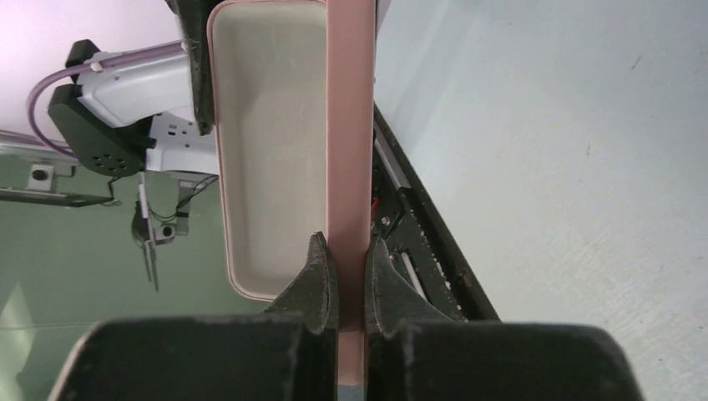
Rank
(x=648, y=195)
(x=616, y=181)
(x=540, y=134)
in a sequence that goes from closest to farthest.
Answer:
1. (x=648, y=195)
2. (x=616, y=181)
3. (x=540, y=134)

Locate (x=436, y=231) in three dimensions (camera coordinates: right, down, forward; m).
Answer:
(0.102, 0.040, 0.466)

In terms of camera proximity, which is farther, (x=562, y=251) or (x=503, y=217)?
(x=503, y=217)

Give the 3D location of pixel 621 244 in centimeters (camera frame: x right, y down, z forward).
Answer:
(19.5, 3.2, 26.3)

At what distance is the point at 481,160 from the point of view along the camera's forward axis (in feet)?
1.321

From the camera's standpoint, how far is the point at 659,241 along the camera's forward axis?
0.791 ft

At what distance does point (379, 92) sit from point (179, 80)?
380 millimetres

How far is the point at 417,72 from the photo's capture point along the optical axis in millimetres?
541

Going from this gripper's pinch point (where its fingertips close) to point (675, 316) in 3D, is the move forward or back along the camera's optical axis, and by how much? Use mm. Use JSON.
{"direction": "forward", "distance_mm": 80}

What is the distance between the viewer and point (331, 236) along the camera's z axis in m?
0.115

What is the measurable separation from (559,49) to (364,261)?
0.322 m

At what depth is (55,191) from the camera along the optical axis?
2.475 ft

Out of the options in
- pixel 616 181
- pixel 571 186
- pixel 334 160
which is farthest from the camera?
pixel 571 186

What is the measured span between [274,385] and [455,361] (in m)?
0.015

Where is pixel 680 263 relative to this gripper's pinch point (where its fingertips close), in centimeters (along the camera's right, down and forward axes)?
(21.1, 2.4, 8.0)

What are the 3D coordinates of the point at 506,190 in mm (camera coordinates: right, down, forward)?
(152, -10, 365)

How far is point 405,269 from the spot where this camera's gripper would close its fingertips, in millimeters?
381

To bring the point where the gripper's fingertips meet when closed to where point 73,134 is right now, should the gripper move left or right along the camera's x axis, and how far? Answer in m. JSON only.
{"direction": "left", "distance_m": 0.292}

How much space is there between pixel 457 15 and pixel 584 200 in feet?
1.000

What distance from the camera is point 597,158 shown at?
0.935ft

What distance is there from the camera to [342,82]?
0.342ft

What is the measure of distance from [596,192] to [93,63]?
1.545ft

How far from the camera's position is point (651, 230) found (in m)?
0.246

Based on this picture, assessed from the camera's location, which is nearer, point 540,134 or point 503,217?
point 540,134

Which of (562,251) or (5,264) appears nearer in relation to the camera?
(562,251)

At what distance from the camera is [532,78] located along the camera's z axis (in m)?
0.350

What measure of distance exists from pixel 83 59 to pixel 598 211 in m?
0.495
